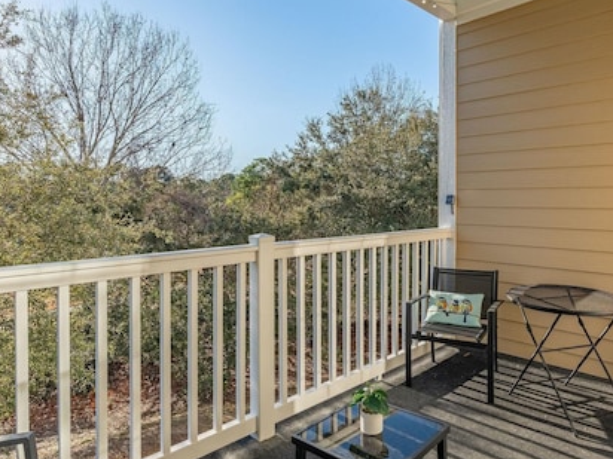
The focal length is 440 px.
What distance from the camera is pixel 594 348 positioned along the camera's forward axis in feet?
9.13

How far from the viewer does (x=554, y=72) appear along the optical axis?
130 inches

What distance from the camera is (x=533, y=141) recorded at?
11.3 feet

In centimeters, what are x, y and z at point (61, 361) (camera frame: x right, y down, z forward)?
(-98, 54, 195)

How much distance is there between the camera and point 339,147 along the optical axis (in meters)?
7.84

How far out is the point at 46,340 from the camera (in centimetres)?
449

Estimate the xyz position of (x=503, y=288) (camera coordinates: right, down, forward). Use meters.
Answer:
(1.70, 0.51, 3.67)

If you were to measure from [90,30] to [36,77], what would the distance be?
1.51m

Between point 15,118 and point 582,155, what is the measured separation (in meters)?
5.73

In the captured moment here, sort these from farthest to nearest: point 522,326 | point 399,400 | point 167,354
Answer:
point 522,326 > point 399,400 > point 167,354

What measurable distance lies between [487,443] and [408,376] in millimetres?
830

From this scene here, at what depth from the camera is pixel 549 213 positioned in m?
3.37

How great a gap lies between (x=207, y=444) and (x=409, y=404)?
1278mm

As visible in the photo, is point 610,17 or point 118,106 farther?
point 118,106

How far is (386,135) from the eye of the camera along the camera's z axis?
744 cm

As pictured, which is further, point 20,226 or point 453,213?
point 20,226

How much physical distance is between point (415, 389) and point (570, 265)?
156 cm

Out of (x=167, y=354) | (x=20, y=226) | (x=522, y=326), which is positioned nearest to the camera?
(x=167, y=354)

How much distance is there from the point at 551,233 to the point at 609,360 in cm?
103

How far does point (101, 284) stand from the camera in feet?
6.63

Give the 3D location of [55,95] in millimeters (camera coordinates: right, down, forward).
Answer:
(-3183, -1734, 6098)

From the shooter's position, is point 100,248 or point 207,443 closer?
point 207,443

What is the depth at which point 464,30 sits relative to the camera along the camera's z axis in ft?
12.8
